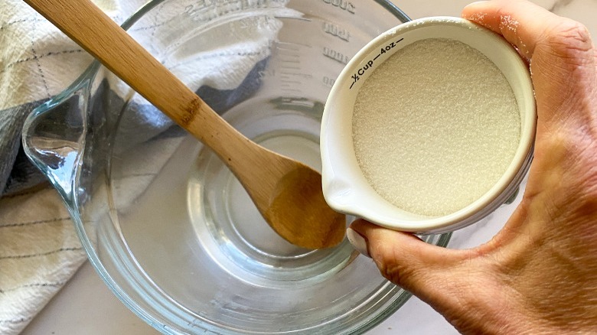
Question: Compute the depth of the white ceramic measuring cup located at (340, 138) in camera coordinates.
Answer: Approximately 34.0 cm.

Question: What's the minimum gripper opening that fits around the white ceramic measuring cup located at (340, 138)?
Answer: Approximately 7.9 cm.

